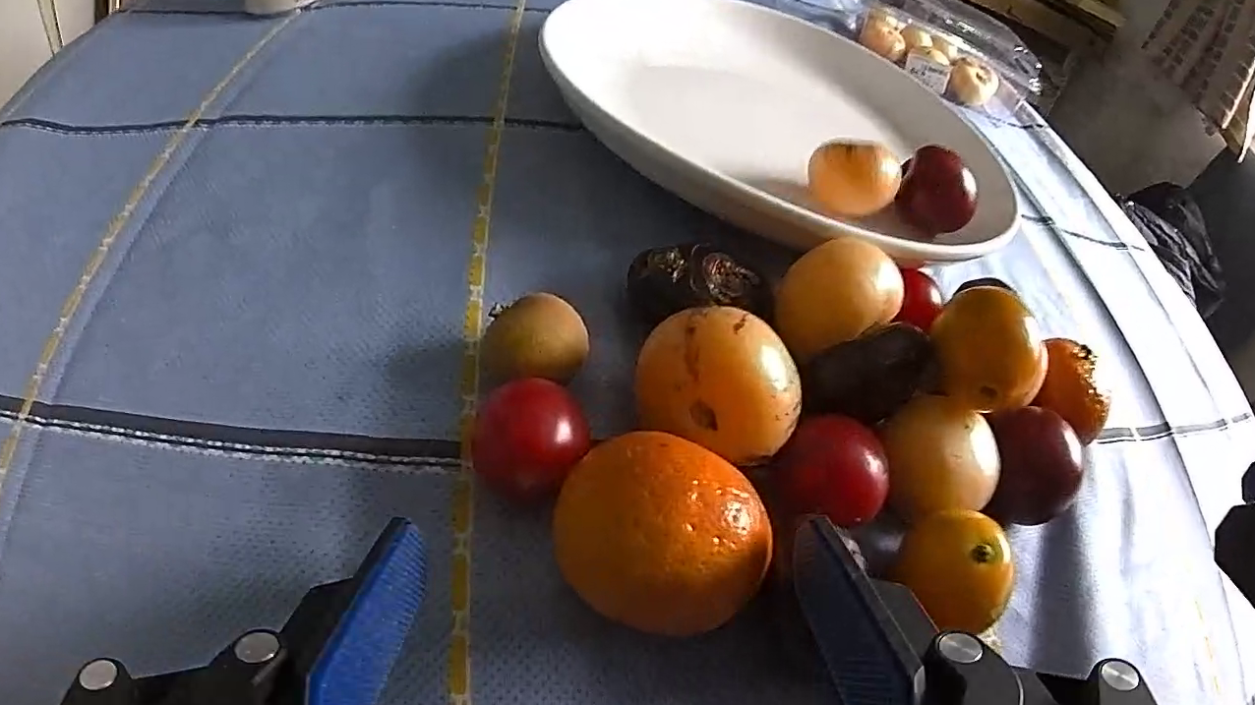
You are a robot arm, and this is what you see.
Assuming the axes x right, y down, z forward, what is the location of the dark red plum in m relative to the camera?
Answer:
[0.142, -0.079, 0.229]
